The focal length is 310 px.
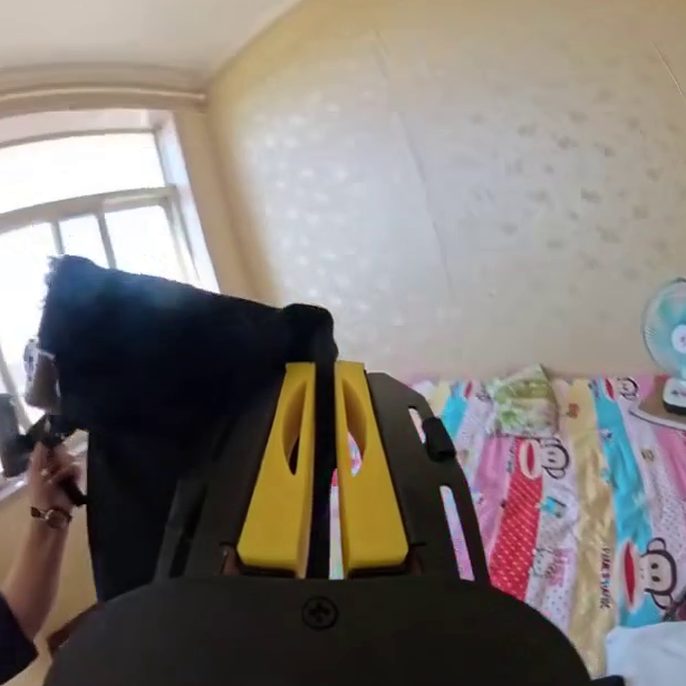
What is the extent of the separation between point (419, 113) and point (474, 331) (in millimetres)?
1101

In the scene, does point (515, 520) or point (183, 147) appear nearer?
point (515, 520)

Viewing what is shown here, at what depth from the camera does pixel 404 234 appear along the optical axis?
1542 mm

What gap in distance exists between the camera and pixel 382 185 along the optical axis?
1510 millimetres

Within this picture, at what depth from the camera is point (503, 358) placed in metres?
1.46

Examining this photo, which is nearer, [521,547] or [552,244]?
[521,547]

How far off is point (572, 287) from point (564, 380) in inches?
16.89

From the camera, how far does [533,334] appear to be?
1343 mm

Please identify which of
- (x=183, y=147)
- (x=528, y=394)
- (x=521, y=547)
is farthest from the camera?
(x=183, y=147)

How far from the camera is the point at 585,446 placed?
0.86 m

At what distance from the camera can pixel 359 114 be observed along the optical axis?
1.42 meters

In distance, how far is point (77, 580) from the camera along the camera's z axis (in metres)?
0.96

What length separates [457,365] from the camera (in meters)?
1.60

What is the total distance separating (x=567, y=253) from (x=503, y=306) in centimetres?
38.8

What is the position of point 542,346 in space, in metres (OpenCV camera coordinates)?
(0.954, -0.003, 1.334)

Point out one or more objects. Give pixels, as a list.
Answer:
- bed [676, 495]

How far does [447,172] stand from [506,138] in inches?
12.62

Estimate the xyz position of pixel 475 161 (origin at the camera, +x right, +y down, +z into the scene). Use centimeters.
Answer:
(60.6, -82.9, 123.7)
